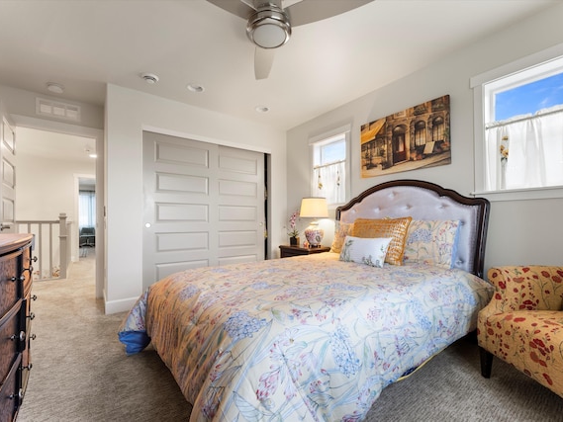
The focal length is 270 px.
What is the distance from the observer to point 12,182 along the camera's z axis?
3.17 meters

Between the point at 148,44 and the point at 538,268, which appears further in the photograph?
the point at 148,44

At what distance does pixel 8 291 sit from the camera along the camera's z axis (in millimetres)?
1069

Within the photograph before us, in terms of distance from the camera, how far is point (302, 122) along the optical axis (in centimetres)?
426

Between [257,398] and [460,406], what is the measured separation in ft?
4.17

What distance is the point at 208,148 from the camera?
12.9ft

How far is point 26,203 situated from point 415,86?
8562 millimetres

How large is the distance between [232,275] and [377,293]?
970 millimetres

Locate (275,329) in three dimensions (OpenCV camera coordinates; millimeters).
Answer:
(-22, 471, 1063)

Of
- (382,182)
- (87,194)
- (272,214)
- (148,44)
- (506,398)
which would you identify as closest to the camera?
(506,398)

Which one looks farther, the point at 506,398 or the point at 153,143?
the point at 153,143

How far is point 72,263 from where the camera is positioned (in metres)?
6.84

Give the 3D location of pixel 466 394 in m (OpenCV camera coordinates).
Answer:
(1.09, 1.09, 1.56)

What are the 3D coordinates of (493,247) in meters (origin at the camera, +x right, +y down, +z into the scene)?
(1.82, 0.31, 2.26)

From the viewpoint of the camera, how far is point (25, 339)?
51.2 inches

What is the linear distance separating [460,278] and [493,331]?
415 mm

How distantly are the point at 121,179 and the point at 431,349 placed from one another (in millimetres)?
3390

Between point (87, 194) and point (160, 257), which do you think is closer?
point (160, 257)

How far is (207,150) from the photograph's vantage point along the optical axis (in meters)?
3.93

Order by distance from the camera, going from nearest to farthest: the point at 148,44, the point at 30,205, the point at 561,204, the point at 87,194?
the point at 561,204 < the point at 148,44 < the point at 30,205 < the point at 87,194

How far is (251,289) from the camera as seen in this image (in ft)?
5.06

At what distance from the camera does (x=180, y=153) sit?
3.71m

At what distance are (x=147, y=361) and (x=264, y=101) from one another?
3080 mm
